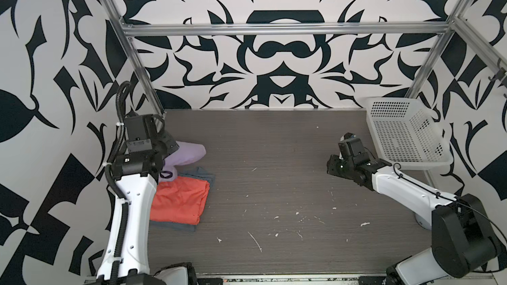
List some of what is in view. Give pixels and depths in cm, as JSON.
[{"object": "aluminium frame", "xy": [129, 31], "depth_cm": 94.4}, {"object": "white plastic basket", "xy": [405, 135], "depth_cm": 113.9}, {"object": "grey folded t-shirt", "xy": [204, 174], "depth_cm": 100.6}]
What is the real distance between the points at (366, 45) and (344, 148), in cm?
52.8
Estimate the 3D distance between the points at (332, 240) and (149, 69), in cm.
100.6
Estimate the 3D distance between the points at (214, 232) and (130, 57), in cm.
75.5
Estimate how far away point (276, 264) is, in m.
0.804
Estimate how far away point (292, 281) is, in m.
0.783
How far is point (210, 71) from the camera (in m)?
1.124
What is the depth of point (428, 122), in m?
1.074
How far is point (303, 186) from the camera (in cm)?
97.6
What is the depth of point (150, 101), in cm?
120.3
